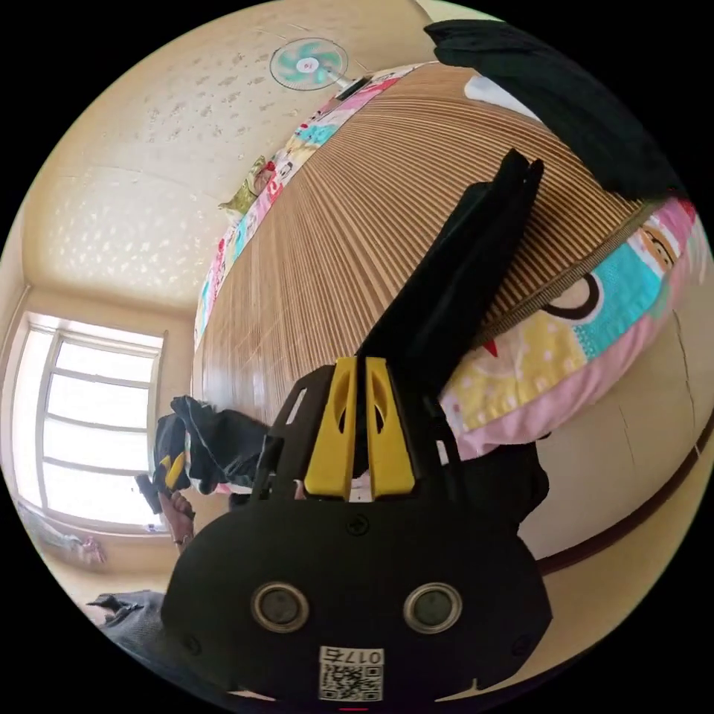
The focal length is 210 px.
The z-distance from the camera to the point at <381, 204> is 23.0 cm.
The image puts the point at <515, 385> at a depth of 12.2 cm.
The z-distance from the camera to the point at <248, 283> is 53.5 cm.
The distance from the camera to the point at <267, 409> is 34.3 cm.
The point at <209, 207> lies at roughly 88.3 cm from the camera.
